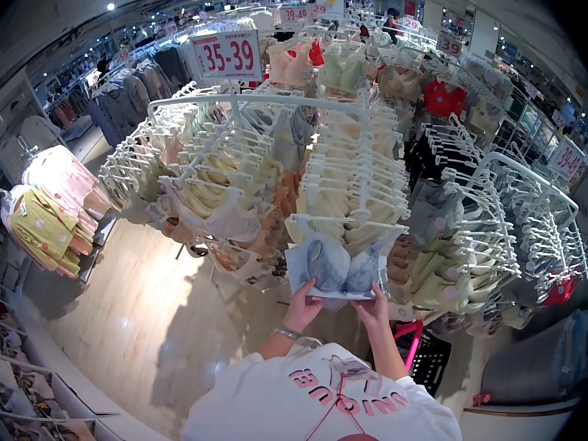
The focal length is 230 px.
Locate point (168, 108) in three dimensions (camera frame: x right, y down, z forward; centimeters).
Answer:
(-52.1, -48.5, 76.8)

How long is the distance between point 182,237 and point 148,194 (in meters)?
0.38

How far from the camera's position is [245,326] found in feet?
4.56

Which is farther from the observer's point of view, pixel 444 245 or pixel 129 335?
pixel 129 335

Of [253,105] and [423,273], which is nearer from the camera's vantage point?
[423,273]

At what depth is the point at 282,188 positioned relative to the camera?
3.252 ft

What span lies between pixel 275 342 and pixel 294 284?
151mm

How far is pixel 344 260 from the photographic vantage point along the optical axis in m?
0.50

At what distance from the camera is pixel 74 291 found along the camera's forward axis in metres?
1.41

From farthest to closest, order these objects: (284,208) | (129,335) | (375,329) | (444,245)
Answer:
(129,335), (284,208), (444,245), (375,329)

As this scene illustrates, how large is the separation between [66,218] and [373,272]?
6.551 feet

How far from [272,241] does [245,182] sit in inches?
16.66

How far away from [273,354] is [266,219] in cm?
54.3

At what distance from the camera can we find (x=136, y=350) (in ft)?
3.95

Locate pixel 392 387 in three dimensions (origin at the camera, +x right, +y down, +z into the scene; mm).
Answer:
(173, 275, 276)

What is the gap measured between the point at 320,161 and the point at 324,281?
0.30m

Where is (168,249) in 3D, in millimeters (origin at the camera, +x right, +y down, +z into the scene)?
(-1077, 244, 1722)

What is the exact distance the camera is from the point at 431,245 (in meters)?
0.57

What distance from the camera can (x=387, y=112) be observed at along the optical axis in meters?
0.75

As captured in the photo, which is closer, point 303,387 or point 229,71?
point 303,387

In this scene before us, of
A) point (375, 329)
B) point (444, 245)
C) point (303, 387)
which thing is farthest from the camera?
point (444, 245)

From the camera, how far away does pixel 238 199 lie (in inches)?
21.24

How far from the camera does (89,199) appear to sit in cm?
143.2
